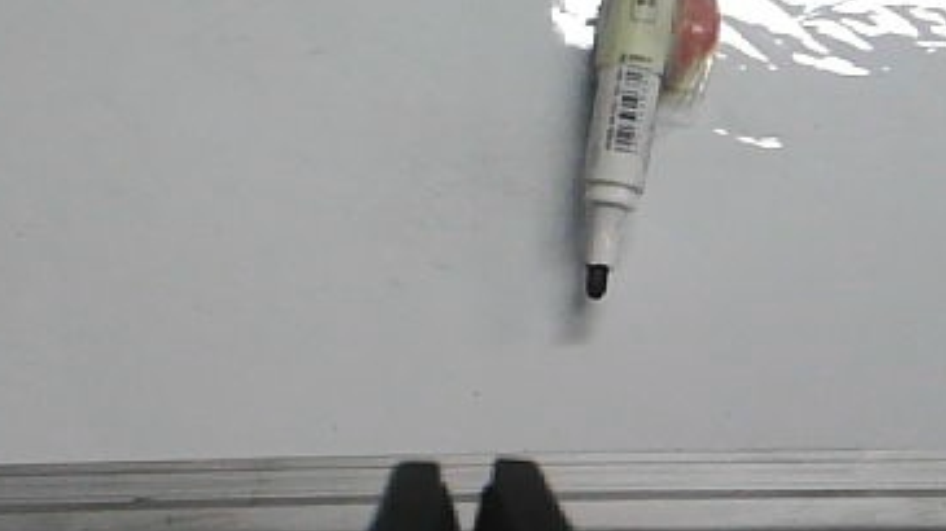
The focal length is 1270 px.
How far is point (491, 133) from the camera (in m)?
0.317
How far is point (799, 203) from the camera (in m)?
0.312
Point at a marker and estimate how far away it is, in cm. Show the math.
Position in the image: (636, 14)
Endpoints: (599, 19), (673, 30)
Size in the image = √((673 − 599)² + (30 − 19)²) = 75 px
Real size ≈ 1.8 cm
Distance = focal length × real size ÷ size in the image = 1270 × 1.8 ÷ 75 = 30.5 cm
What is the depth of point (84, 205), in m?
0.310
